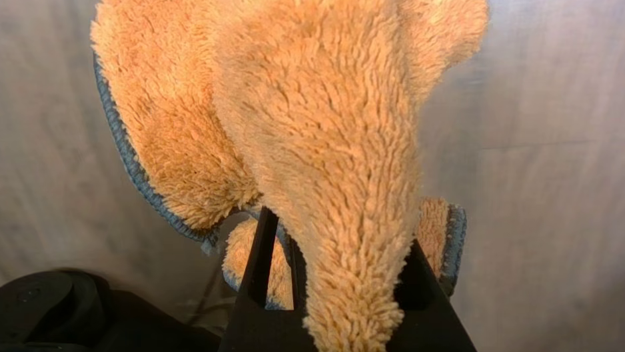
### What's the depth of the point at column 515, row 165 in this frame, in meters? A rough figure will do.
0.46m

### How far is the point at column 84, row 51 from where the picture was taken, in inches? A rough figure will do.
17in

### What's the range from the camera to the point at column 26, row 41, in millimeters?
425mm

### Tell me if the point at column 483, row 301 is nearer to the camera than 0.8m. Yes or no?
yes

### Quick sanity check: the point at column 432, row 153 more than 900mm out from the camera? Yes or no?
no

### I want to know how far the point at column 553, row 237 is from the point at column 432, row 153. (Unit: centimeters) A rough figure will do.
18cm

